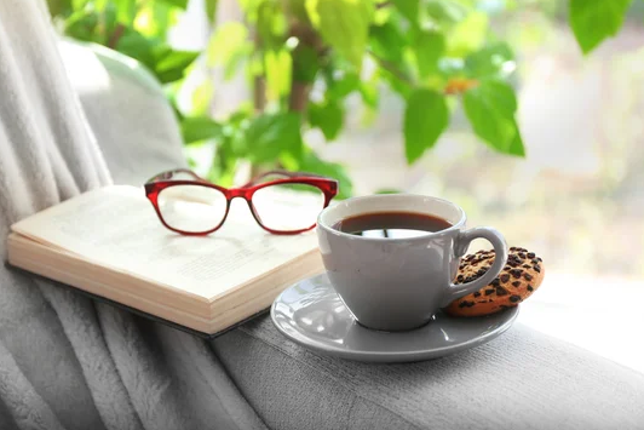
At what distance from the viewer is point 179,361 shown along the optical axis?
682mm

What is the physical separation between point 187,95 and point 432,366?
1160mm

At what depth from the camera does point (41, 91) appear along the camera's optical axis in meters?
0.81

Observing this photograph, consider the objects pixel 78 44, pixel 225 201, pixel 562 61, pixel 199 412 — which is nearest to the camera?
pixel 199 412

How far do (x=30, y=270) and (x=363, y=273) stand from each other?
0.34m

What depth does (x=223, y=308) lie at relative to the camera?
0.60m

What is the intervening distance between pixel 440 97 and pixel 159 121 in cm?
38

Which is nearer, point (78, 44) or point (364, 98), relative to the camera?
point (78, 44)

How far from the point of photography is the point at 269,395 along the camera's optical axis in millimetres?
604

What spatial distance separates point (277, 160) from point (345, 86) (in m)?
0.18

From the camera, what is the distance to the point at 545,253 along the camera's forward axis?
2038 millimetres

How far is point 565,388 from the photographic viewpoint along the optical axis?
1.72ft

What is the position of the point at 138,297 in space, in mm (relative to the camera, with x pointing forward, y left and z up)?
(635, 152, -68)

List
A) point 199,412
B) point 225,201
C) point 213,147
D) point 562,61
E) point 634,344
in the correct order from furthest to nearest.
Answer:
point 562,61 → point 213,147 → point 634,344 → point 225,201 → point 199,412

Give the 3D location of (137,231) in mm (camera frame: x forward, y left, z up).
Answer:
(726, 175, -16)

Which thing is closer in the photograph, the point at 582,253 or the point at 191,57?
the point at 191,57

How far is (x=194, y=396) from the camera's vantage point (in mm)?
674

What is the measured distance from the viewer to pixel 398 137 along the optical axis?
211 cm

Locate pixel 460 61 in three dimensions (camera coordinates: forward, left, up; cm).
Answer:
(121, -22, 24)

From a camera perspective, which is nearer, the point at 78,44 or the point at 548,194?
the point at 78,44

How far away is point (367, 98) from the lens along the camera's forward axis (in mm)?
1365

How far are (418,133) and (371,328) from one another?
0.51 metres

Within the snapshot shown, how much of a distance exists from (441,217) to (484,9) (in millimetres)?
1097
